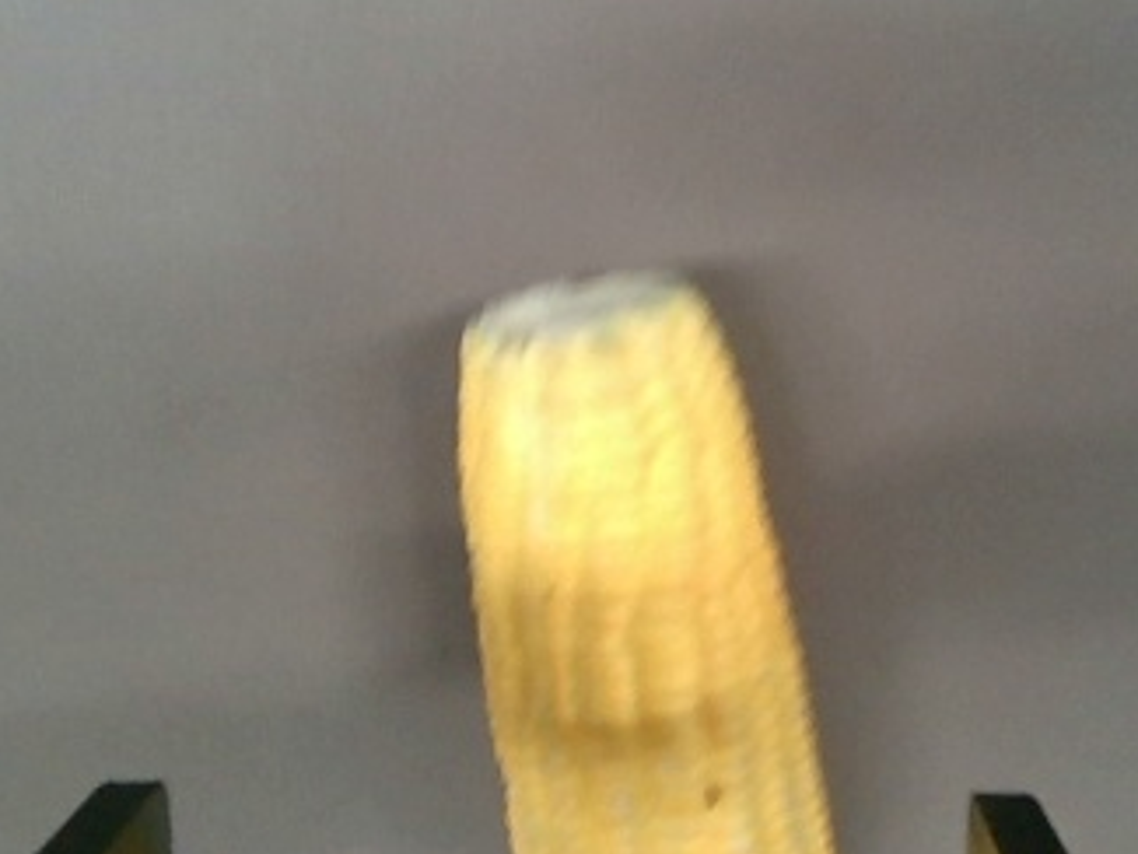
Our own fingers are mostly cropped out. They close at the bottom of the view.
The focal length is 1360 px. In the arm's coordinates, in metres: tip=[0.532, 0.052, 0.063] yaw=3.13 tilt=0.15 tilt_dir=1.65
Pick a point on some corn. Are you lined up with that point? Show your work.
Corn: at (646, 747)
Spot straight below the gripper: (588, 702)
Gap right in the picture ≈ 0.008 m
Gap up in the picture ≈ -0.007 m
Picture right, in the arm's axes = (cos(yaw), sin(yaw)) = (cos(3.13), sin(3.13)) = (-1.000, 0.012)
Picture up, in the arm's axes = (-sin(yaw), cos(yaw)) = (-0.012, -1.000)
Move = gap right * picture right + gap up * picture up = 0.008 * (-1.000, 0.012) + (-0.007) * (-0.012, -1.000) = (-0.008, 0.007) m
Goal = tip + move = (0.532, 0.052) + (-0.008, 0.007) = (0.524, 0.059) m
Distance to move = sqrt((-0.008)^2 + 0.007^2) = 0.011 m
Lined up (within 0.02 m)? 0.011 < 0.02, so yes
